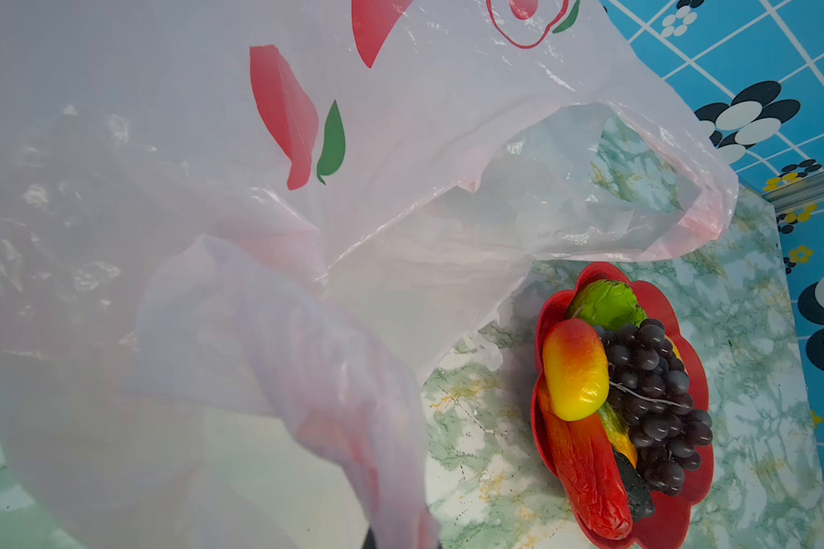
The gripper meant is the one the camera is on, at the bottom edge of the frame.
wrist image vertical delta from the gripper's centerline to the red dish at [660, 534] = 24.1 centimeters down.
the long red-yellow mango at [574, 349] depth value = 28.0 centimeters.
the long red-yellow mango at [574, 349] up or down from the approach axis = Down.
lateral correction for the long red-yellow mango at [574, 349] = Right.
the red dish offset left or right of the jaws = 24.0 centimeters right.
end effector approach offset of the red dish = 13.7 centimeters.
